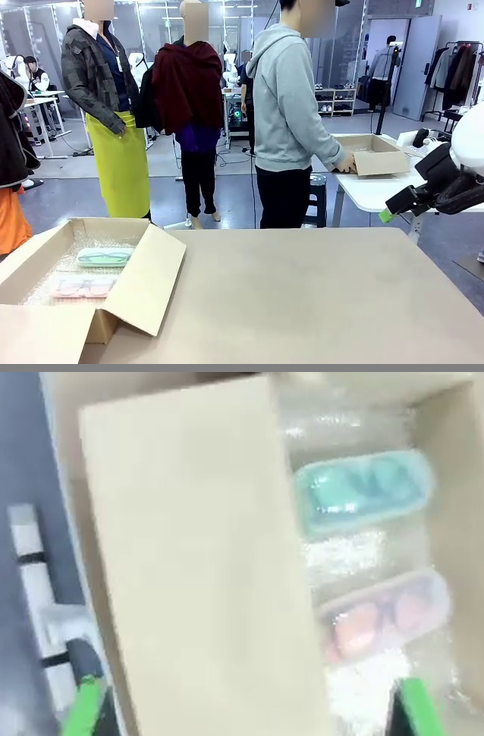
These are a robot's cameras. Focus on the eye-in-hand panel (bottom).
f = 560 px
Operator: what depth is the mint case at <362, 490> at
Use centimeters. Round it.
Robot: 49 centimeters.
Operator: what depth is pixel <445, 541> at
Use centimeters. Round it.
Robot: 57 centimeters.
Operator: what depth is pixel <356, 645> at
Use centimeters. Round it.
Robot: 49 centimeters.
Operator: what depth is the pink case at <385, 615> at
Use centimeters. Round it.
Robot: 51 centimeters.
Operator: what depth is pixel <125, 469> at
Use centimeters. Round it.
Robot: 35 centimeters.
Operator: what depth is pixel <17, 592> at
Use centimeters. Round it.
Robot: 119 centimeters.
